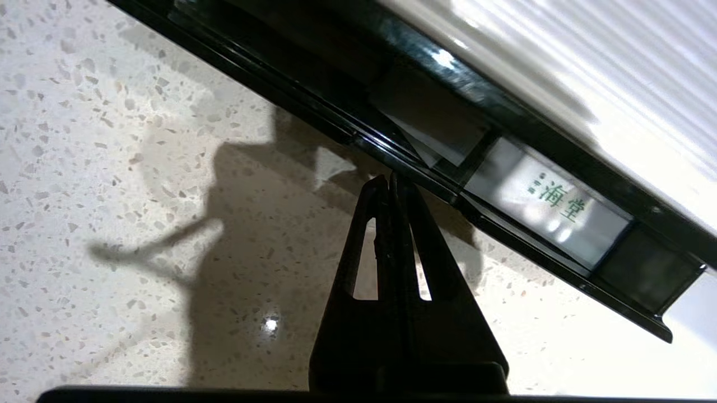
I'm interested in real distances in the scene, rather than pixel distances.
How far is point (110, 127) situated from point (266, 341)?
12.1 cm

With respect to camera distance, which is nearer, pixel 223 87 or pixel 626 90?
pixel 626 90

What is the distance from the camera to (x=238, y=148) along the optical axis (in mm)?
156

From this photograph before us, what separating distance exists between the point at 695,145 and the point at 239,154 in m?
0.153

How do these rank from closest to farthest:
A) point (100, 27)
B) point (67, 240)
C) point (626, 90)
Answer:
1. point (626, 90)
2. point (100, 27)
3. point (67, 240)

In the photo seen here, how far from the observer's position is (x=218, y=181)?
160 mm

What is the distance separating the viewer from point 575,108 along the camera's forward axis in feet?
0.297

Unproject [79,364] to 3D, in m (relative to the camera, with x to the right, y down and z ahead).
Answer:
(-0.142, 0.080, 0.185)

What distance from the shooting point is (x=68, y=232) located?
164 millimetres

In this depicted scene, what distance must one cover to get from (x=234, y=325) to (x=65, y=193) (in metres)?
0.096

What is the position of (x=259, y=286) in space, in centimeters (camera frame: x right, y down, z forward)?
(-4.8, 3.8, 17.5)

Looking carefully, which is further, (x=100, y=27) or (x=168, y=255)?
(x=168, y=255)

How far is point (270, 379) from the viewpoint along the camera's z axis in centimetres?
18.9

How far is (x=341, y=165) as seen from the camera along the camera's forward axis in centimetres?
15.9

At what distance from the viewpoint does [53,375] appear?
0.614 ft

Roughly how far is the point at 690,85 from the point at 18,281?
264 mm

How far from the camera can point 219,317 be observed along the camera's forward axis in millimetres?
180
